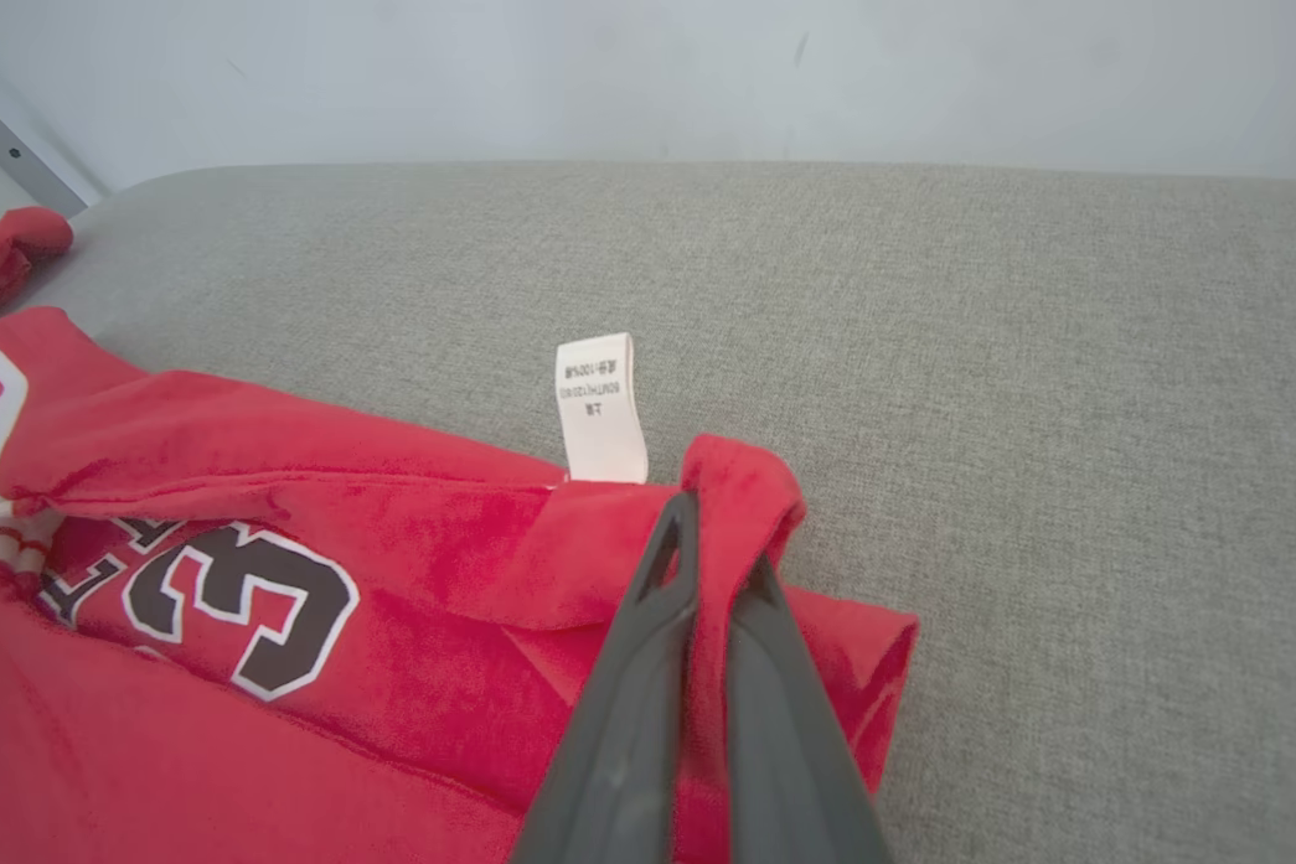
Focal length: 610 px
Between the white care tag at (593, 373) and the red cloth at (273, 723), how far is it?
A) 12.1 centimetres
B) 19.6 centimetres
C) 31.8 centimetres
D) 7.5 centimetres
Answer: A
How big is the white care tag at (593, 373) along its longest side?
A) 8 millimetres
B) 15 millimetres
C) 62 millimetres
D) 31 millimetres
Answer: D
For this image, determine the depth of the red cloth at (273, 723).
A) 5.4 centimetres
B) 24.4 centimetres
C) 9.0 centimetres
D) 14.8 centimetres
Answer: D
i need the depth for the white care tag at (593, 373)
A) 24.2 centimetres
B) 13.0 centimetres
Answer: B
